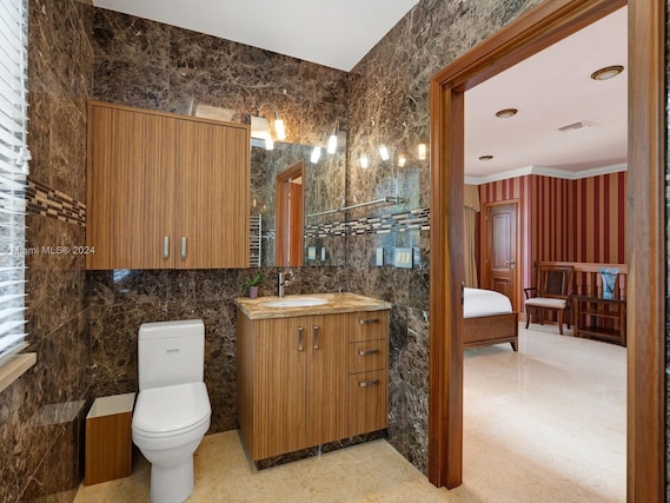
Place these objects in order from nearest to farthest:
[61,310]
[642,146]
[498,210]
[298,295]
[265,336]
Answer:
1. [642,146]
2. [61,310]
3. [265,336]
4. [298,295]
5. [498,210]

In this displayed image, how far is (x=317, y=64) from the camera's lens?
2699 millimetres

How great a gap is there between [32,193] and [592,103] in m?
4.46

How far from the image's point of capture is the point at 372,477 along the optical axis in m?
1.92

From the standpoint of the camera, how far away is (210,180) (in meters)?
2.10

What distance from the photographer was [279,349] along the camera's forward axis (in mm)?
1905

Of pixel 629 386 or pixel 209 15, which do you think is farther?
pixel 209 15

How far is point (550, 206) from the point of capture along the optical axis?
20.5 feet

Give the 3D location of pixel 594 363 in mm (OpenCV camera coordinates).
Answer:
(2960, 1282, 3968)

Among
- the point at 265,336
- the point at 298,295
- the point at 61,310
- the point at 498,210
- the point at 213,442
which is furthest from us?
the point at 498,210

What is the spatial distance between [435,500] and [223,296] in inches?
68.5

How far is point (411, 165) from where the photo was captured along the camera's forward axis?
210 cm

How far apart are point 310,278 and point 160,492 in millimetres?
1603

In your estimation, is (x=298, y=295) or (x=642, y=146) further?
(x=298, y=295)

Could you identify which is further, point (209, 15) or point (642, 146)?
point (209, 15)

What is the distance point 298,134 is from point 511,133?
10.1 feet

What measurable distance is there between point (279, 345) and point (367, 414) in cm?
79

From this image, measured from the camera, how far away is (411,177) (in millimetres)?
2104

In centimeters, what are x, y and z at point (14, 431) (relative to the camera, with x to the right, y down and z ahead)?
(-100, 56, 101)

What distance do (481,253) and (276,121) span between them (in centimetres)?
574

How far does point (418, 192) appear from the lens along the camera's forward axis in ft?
6.72

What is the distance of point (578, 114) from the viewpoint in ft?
12.2

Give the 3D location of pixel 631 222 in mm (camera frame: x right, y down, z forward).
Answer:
(939, -94, 1104)
